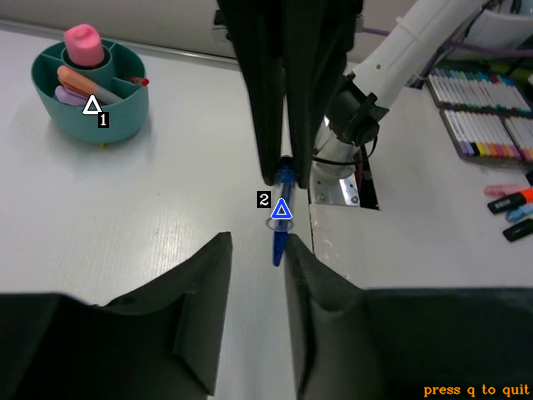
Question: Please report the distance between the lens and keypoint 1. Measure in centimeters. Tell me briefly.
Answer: I'd estimate 44.1 cm.

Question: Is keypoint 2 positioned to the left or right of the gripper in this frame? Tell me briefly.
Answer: Hmm, right.

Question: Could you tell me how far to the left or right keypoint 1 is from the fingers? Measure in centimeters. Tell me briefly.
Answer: 23.3 cm left.

